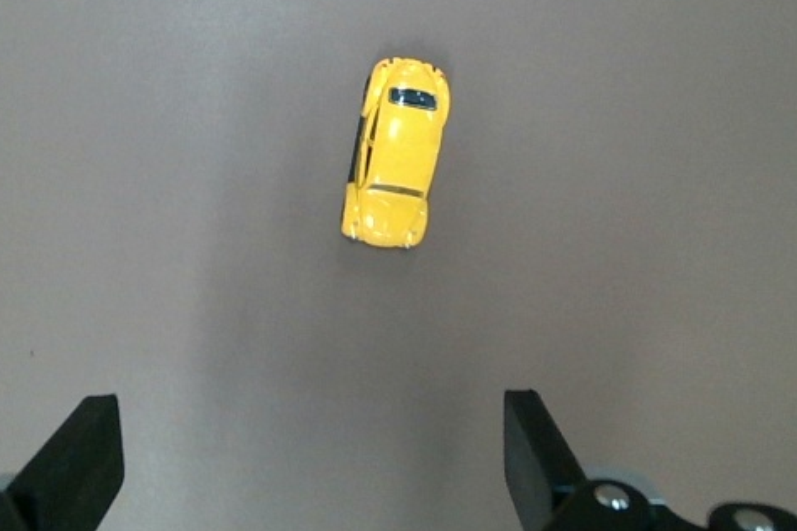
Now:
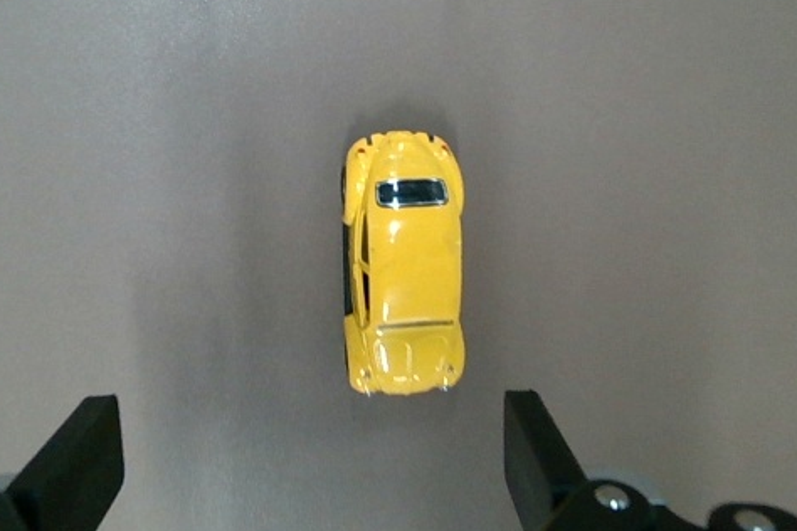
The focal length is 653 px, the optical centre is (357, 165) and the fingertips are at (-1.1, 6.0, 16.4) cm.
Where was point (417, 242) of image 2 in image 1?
[409, 131]
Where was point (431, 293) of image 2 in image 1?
[411, 168]
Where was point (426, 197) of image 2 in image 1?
[422, 102]
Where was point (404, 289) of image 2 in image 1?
[393, 162]
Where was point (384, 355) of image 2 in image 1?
[369, 212]
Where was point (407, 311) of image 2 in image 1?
[392, 178]
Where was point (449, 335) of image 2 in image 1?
[418, 205]
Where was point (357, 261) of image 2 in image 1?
[366, 139]
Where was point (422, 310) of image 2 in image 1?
[403, 179]
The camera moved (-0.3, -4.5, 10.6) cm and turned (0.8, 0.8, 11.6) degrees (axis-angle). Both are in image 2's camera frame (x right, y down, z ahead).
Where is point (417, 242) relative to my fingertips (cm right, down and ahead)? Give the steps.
Same point in image 1: (409, 131)
Lens distortion: small
Corrected for the turn = (409, 131) rotated by (-0.8, -0.8, -11.6) degrees = (393, 131)
Disparity in y = 131 - 242 = -111 px
Pixels from centre = 131 - 165 = -34 px
Depth = (focal length * move down - pixels from centre * move ahead) / disparity = (653 * (-4.5) - (-34) * 10.6) / (-111) = (-2938.5 - (-360.4)) / (-111) = -2578.1 / (-111) = 23.2 cm
Right of the camera = (x - centre x) * depth / focal length = (417 - 357) * 23.2 / 653 = 2.1 cm
Down from the camera = (y - centre y) * depth / focal length = (242 - 165) * 23.2 / 653 = 2.7 cm
Offset = (right, down, depth) - fingertips = (2.1, 2.7, 23.2) - (-1.1, 6.0, 16.4) = (3.2, -3.3, 6.8) cm
Between the fingers? no
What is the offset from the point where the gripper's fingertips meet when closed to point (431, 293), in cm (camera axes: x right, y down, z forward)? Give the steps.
Same point in image 1: (411, 168)
Lens distortion: small
Corrected for the turn = (411, 168) rotated by (-0.8, -0.8, -11.6) degrees = (402, 167)
Disparity in y = 167 - 293 = -126 px
Pixels from centre = 167 - 165 = 2 px
Depth = (focal length * move down - pixels from centre * move ahead) / disparity = (653 * (-4.5) - 2 * 10.6) / (-126) = (-2938.5 - 21.2) / (-126) = -2959.7 / (-126) = 23.5 cm
Right of the camera = (x - centre x) * depth / focal length = (431 - 357) * 23.5 / 653 = 2.7 cm
Down from the camera = (y - centre y) * depth / focal length = (293 - 165) * 23.5 / 653 = 4.6 cm
Offset = (right, down, depth) - fingertips = (2.7, 4.6, 23.5) - (-1.1, 6.0, 16.4) = (3.8, -1.4, 7.1) cm
Between the fingers? no
